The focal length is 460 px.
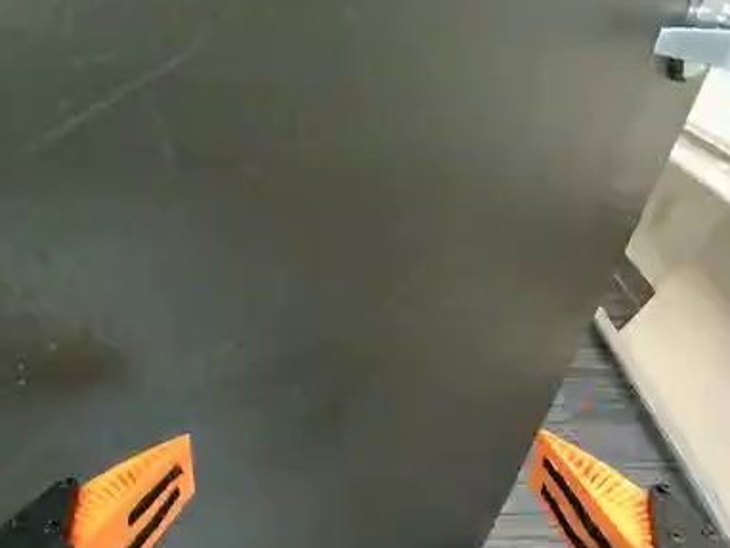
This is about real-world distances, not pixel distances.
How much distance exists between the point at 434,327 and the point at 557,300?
0.664ft

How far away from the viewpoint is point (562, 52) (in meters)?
0.284

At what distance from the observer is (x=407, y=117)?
22.8 cm

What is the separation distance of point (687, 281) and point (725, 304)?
168mm

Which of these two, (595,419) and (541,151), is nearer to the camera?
(541,151)

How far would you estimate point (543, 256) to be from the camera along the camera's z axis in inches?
15.85

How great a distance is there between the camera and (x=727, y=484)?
41.37 inches

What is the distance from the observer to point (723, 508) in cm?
102.4

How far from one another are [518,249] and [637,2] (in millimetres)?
165

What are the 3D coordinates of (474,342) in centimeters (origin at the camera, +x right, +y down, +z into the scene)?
(9.5, 6.1, 39.7)

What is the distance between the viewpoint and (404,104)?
8.75 inches

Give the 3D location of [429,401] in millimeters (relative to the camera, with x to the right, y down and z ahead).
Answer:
(56, 114, 395)

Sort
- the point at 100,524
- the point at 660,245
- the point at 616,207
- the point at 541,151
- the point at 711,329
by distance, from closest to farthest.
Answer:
the point at 100,524
the point at 541,151
the point at 616,207
the point at 711,329
the point at 660,245

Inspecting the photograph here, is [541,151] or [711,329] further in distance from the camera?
[711,329]

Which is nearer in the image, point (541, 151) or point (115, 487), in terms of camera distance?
point (115, 487)

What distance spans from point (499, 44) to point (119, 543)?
0.882 ft

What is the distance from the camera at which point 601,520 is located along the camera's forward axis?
126 mm

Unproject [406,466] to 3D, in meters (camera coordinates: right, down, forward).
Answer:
(0.041, 0.192, 0.434)

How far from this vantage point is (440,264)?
11.96 inches

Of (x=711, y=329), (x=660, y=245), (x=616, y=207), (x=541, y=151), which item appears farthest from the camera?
(x=660, y=245)

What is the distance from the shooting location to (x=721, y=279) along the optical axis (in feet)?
4.014

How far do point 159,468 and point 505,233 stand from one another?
0.274 metres

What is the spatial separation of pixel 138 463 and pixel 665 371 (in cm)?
153.7
